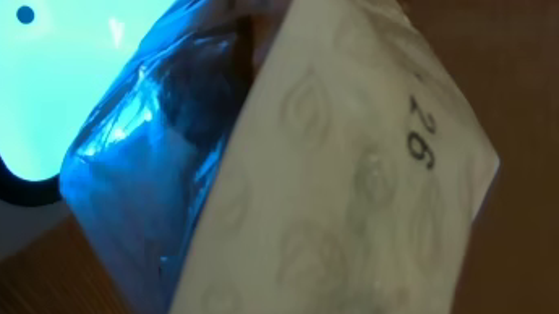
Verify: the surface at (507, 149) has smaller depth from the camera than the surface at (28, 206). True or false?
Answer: false
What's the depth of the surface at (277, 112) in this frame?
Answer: 6.6 centimeters
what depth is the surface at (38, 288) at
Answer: 20.9 centimeters
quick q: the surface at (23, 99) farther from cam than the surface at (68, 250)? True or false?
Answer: false
